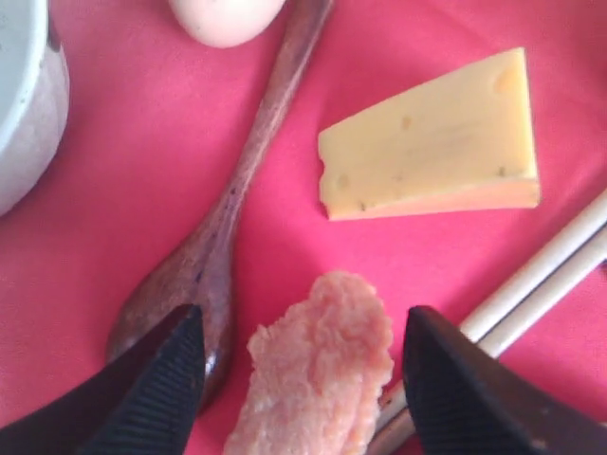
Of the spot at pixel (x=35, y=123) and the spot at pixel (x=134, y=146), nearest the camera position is the spot at pixel (x=35, y=123).
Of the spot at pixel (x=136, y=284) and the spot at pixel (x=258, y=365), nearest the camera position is the spot at pixel (x=258, y=365).
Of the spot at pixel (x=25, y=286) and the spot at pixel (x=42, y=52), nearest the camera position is the spot at pixel (x=42, y=52).
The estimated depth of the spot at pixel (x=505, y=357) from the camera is 14.9 centimetres.
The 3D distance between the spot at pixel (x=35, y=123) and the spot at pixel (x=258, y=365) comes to 9.3 centimetres.
